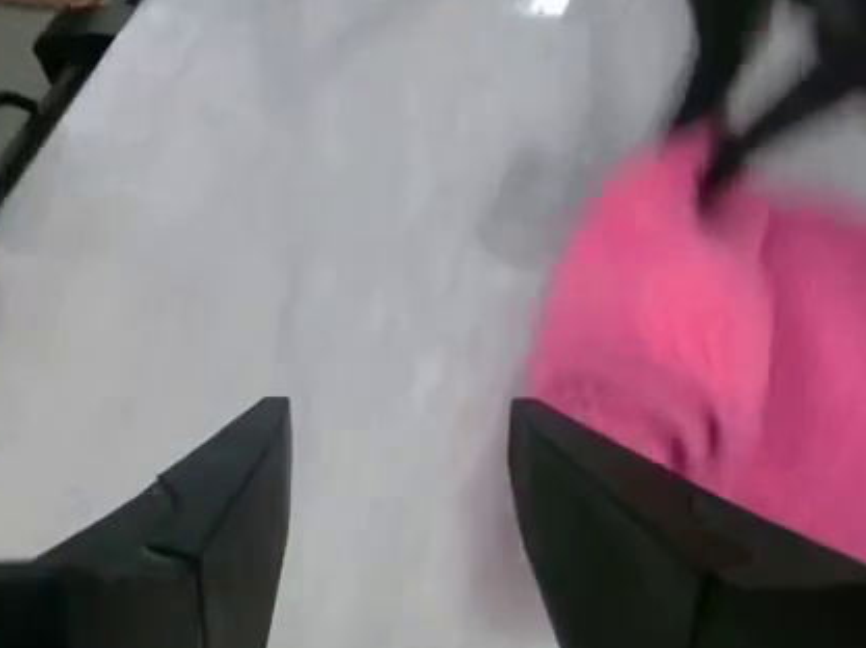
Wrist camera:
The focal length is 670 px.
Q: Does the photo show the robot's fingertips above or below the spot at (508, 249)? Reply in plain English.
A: The robot's fingertips appear below the spot at (508, 249) in the photo.
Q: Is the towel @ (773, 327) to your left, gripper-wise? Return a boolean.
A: False
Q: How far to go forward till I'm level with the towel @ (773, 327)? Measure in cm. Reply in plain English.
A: Looking down the gripper's axis, the fingertips are behind the towel @ (773, 327) by 9.0 centimetres.
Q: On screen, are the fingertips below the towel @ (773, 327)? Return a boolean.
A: True.
